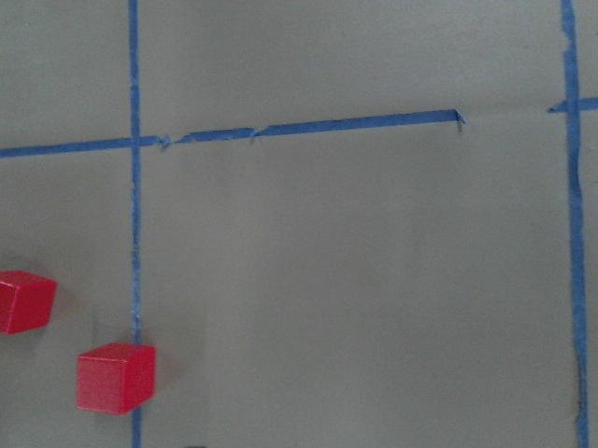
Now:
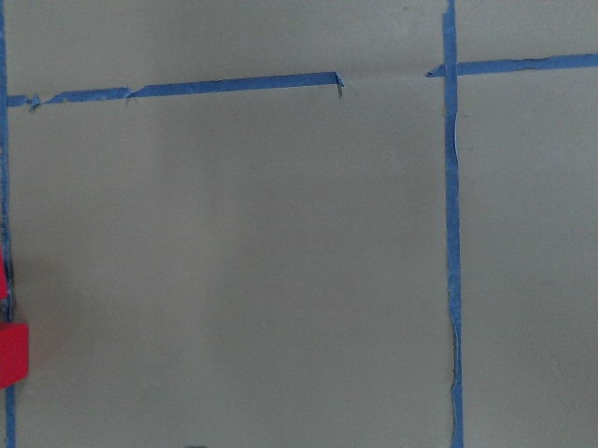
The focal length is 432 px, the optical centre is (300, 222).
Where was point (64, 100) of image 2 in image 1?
[193, 140]
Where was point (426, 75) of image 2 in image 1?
[548, 111]
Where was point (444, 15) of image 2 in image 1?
[565, 53]
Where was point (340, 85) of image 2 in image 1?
[460, 122]
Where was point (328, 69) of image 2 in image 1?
[448, 107]
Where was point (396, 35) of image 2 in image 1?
[516, 73]
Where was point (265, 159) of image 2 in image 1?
[385, 192]
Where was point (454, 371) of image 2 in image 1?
[582, 403]
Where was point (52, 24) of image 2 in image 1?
[182, 70]
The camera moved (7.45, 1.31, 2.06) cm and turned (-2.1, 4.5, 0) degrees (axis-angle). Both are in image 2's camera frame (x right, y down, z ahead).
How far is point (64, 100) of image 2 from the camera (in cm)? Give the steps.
Same point in image 1: (193, 140)
Lens distortion: small
Corrected for the turn = (193, 140) rotated by (2.1, -4.5, 0) degrees = (155, 121)
Disparity in x = 155 − 64 = 91 px
Pixels from centre = 155 − 300 = -145 px
Depth = (focal length × move right − pixels from centre × move ahead) ÷ disparity = (432 × 7.45 − (-145) × 2.06) ÷ 91 = (3218.4 − (-298.7)) ÷ 91 = 3517.1 ÷ 91 = 38.6 cm
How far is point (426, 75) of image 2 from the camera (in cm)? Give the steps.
Same point in image 1: (548, 111)
Lens distortion: small
Corrected for the turn = (548, 111) rotated by (2.1, -4.5, 0) degrees = (507, 99)
Disparity in x = 507 − 426 = 81 px
Pixels from centre = 507 − 300 = 207 px
Depth = (focal length × move right − pixels from centre × move ahead) ÷ disparity = (432 × 7.45 − 207 × 2.06) ÷ 81 = (3218.4 − 426.42) ÷ 81 = 2791.98 ÷ 81 = 34.5 cm
